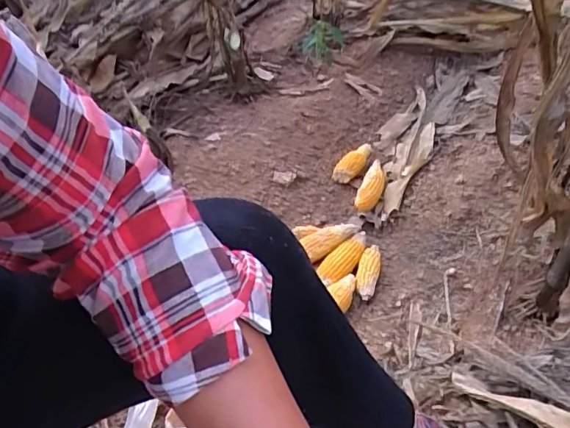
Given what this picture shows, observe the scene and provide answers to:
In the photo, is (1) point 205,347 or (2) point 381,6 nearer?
(1) point 205,347

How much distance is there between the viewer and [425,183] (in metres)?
1.059

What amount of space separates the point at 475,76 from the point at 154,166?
3.993ft

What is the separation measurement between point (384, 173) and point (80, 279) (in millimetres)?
851

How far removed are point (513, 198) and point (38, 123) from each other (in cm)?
93.8

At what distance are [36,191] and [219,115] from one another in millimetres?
958

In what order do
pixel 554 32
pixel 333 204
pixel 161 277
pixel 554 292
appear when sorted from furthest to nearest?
1. pixel 333 204
2. pixel 554 292
3. pixel 554 32
4. pixel 161 277

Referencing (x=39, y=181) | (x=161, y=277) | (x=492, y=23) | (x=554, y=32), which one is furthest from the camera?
(x=492, y=23)

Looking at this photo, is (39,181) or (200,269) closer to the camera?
(39,181)

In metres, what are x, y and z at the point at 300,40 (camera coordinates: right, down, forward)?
(0.042, -0.458, 1.322)

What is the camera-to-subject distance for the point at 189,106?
4.052ft

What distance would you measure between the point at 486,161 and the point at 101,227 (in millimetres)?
946

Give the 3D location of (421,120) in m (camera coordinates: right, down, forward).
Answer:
(0.333, -0.227, 1.221)

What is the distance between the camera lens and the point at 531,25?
0.597 meters

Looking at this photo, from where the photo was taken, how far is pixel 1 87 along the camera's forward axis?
22.7 cm

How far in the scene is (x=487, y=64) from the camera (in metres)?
1.369

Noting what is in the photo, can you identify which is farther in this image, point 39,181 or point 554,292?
point 554,292

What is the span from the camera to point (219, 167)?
42.12 inches

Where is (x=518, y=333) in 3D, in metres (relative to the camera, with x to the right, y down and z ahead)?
(0.365, 0.186, 0.779)

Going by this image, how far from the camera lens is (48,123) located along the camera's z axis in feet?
0.825

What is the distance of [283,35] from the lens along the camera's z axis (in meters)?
1.390

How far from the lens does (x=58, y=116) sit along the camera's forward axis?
25.8 centimetres

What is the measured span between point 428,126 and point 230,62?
0.494 meters
